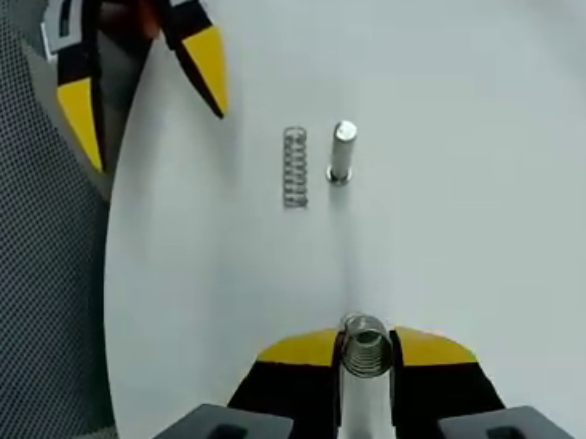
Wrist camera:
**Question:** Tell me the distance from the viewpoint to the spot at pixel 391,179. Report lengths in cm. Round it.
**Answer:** 22

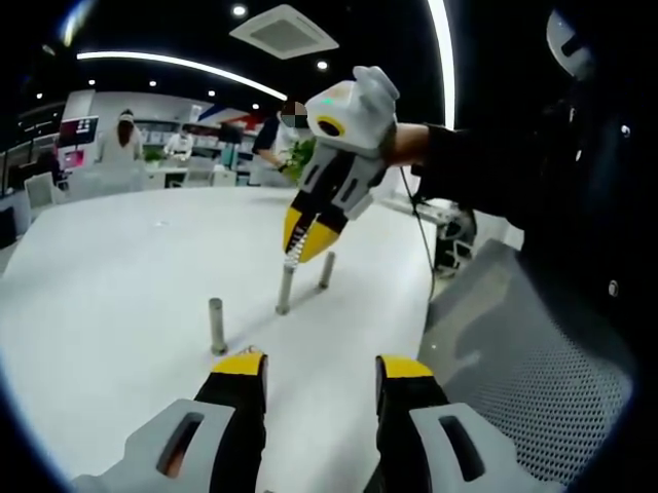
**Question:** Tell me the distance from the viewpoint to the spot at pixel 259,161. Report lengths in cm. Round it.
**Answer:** 146

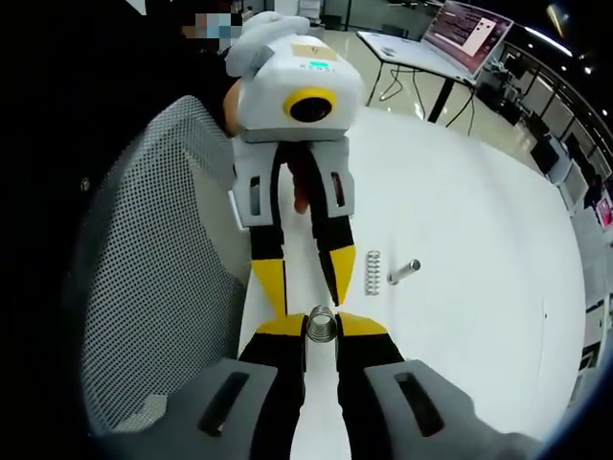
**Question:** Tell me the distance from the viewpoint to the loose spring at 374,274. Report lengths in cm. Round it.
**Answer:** 23

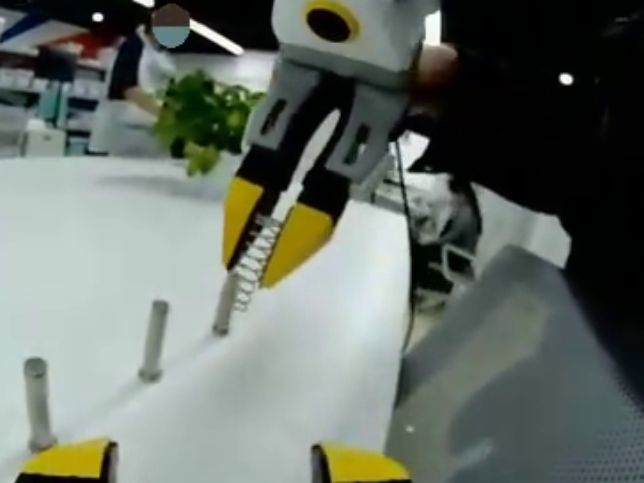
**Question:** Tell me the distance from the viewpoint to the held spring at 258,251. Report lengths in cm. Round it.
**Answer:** 20

